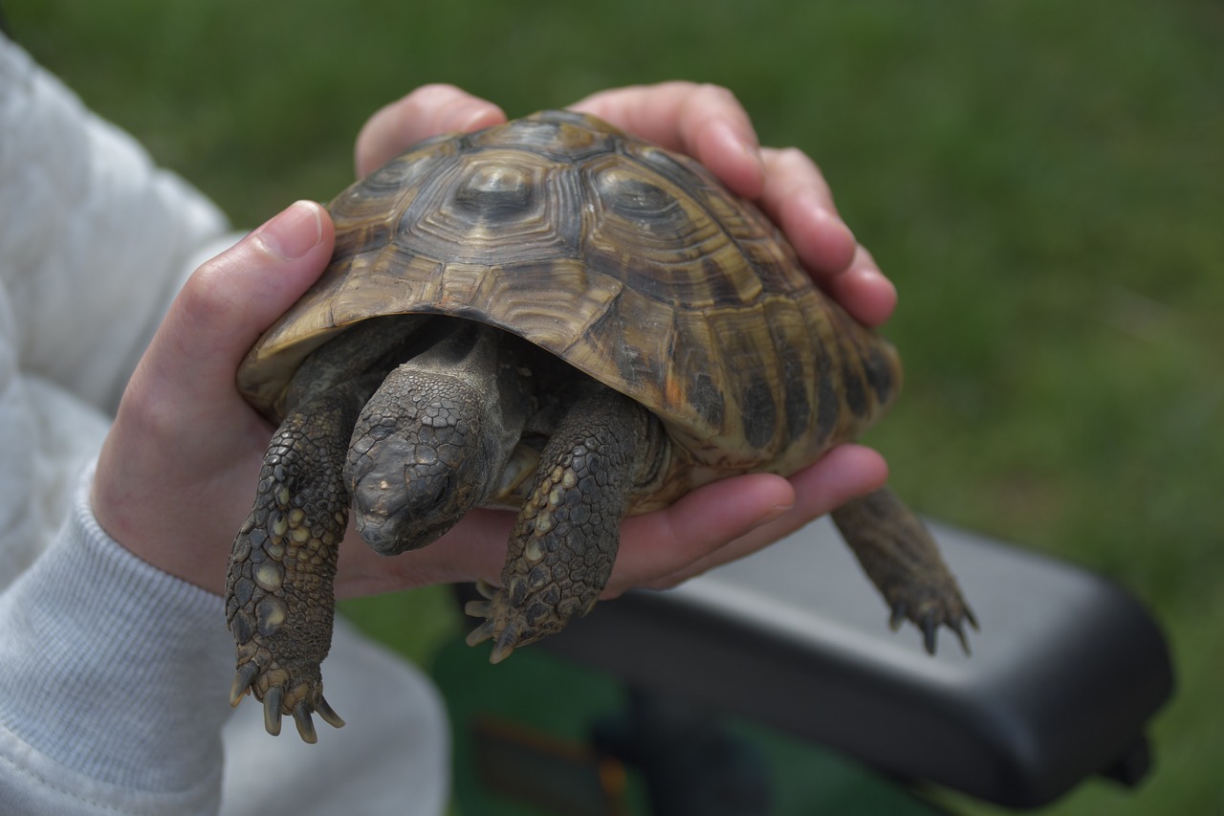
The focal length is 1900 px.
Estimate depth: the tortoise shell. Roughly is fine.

~42 cm

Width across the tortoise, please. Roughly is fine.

~13 cm

